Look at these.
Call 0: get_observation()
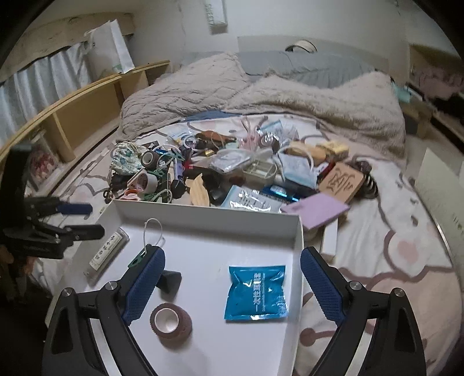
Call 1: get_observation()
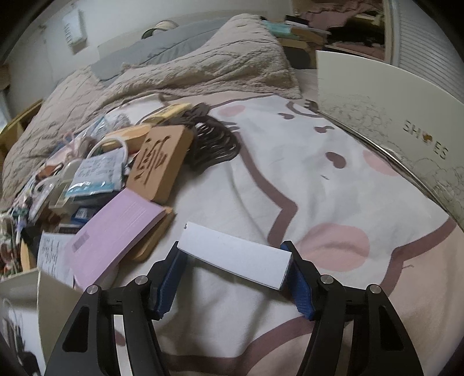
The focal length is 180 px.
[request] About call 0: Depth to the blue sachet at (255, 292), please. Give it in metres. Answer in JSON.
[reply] {"answer_m": 0.172}
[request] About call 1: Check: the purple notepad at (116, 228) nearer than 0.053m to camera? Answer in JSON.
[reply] {"answer": false}
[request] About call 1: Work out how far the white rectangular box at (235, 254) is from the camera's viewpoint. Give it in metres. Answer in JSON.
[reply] {"answer_m": 0.093}
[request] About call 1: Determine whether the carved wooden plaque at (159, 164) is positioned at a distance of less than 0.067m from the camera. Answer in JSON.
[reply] {"answer": false}
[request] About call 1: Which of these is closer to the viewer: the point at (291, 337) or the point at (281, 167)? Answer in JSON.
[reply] {"answer": "point at (291, 337)"}
